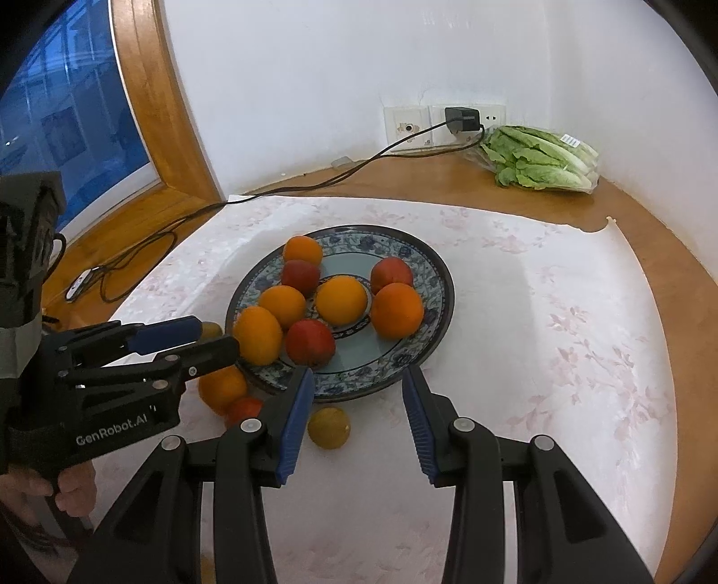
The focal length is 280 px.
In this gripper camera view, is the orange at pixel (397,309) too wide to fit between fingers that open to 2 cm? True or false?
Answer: true
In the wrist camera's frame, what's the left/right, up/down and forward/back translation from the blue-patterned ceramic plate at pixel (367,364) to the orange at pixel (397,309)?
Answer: 1.8 cm to the right, 3.5 cm up, 0.9 cm back
